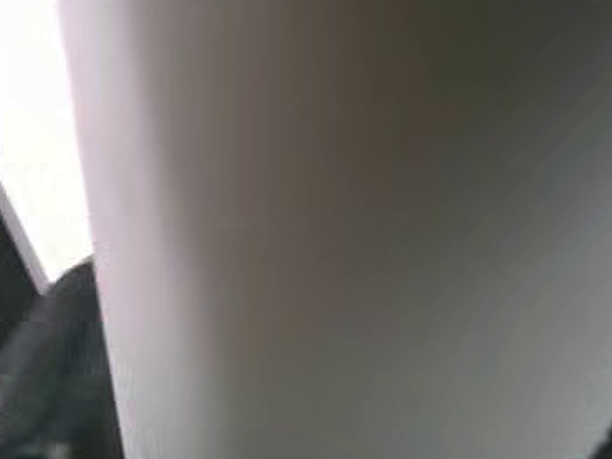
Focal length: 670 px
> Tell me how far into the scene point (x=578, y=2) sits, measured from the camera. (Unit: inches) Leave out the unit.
1.6
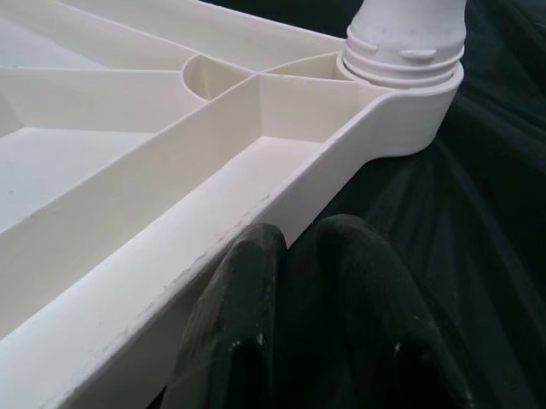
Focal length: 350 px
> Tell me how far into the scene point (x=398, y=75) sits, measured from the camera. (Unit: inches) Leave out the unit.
6.0
